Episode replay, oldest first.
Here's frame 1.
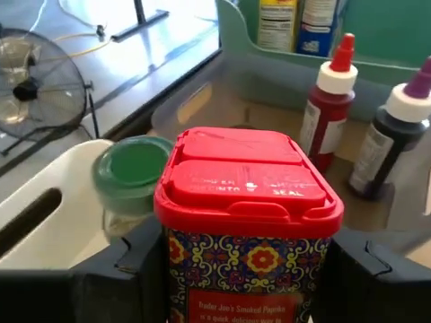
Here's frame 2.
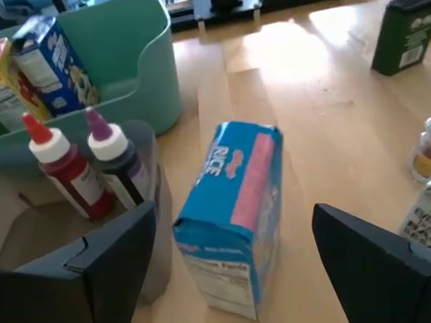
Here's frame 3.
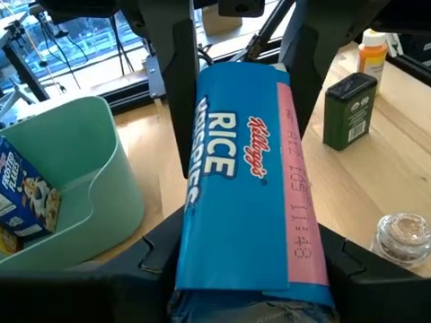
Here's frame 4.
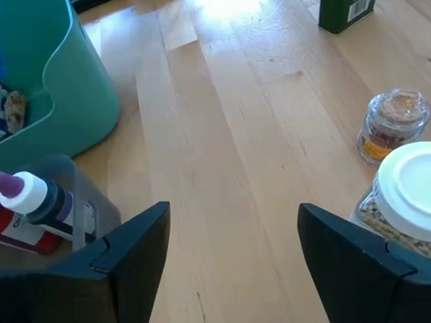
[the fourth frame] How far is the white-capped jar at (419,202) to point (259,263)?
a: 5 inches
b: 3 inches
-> a
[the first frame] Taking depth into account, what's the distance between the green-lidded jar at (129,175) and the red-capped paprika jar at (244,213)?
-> 3 inches
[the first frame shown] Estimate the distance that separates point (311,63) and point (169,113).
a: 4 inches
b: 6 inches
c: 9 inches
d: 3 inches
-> b
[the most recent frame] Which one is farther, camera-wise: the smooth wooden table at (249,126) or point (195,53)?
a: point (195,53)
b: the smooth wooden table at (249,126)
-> a
